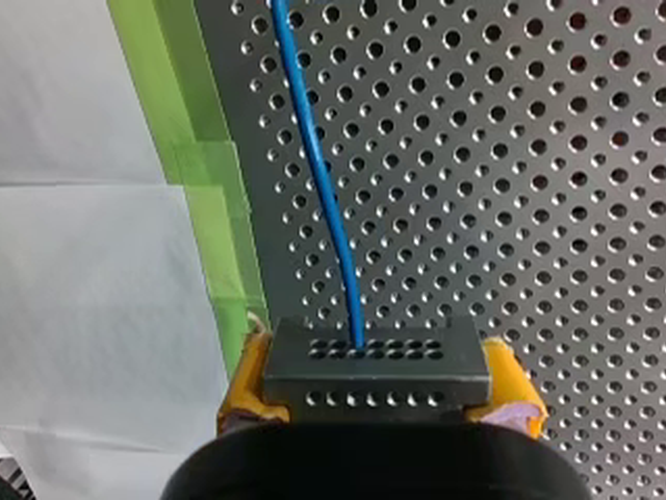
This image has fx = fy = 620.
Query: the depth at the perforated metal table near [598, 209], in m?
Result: About 0.339 meters from the camera.
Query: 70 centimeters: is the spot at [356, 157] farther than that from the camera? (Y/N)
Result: N
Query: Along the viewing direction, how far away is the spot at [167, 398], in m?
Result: The spot at [167, 398] sits about 0.500 meters away.
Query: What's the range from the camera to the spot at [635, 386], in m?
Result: About 0.383 meters.
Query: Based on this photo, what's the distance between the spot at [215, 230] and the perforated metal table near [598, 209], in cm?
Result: It's about 23.2 centimeters.
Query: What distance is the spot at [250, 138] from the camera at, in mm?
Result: Around 373 millimeters.
